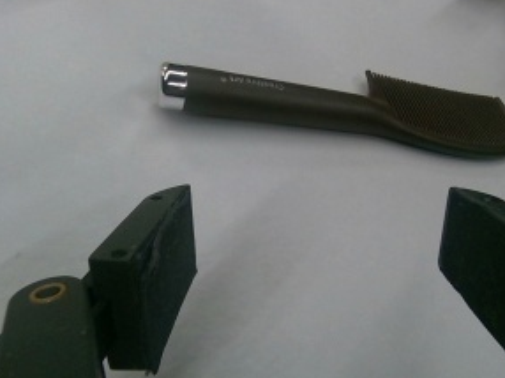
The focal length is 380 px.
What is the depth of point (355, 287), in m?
0.157
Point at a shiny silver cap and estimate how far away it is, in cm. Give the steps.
Pixel: (173, 82)
Endpoints: (172, 108), (174, 64)
Apparent span = sqrt((174 - 172)**2 + (108 - 64)**2) = 44 px
Actual span ~ 1.8 cm
Distance = focal length * actual span / apparent span = 380 * 1.8 / 44 = 15.5 cm
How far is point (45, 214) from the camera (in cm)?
13.4
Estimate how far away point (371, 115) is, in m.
0.190
